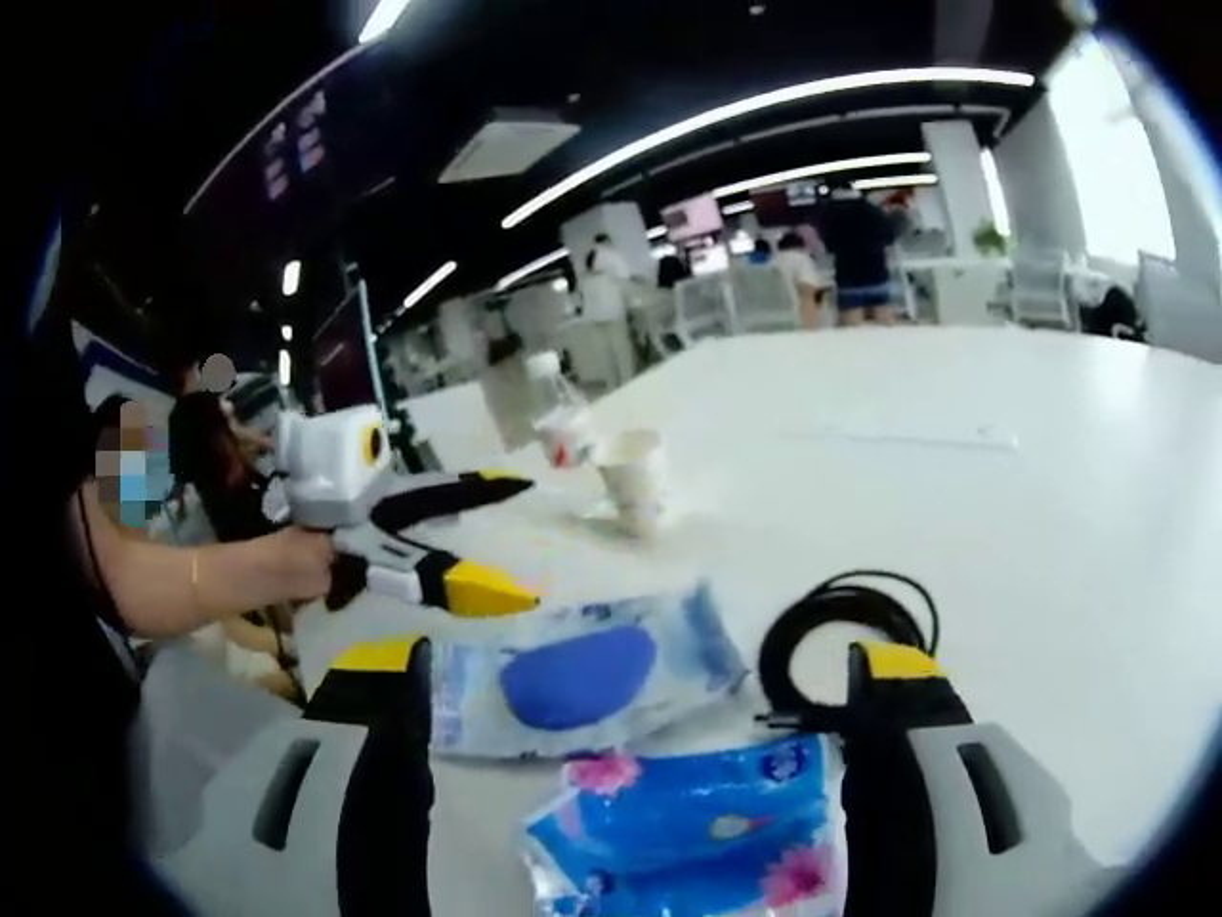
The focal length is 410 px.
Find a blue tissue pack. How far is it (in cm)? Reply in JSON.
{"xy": [583, 677], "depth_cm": 23.0}
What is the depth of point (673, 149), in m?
3.843
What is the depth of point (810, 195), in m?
2.415
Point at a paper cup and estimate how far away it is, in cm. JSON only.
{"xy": [634, 467], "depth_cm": 33.6}
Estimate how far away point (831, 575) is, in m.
0.256
